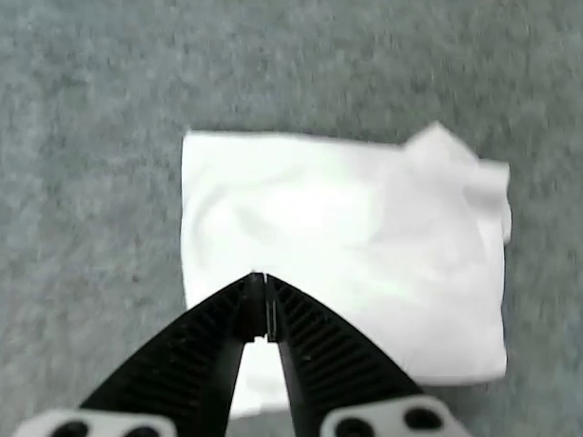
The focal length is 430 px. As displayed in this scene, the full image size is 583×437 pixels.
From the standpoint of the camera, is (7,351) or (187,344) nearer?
(187,344)

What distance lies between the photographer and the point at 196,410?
0.259 feet

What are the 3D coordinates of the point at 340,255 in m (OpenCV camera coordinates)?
(0.027, 0.020, 0.235)

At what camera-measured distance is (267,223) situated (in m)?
0.237

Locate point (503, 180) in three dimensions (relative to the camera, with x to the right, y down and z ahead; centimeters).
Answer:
(11.4, -2.1, 23.7)

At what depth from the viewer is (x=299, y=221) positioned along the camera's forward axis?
235 millimetres

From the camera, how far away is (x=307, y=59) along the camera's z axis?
228mm

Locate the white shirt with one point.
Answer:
(368,238)

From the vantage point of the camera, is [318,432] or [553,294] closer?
[318,432]

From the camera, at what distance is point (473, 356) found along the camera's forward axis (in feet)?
0.794

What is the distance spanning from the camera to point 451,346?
0.241m

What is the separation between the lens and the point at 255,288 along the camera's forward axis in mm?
123

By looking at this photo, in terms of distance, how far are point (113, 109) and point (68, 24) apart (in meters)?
0.048

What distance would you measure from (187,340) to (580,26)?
10.24 inches

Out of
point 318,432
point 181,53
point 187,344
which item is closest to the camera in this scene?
point 318,432

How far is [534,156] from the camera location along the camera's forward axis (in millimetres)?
240

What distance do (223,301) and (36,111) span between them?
0.176 metres

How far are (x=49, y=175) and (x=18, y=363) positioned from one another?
0.106 metres
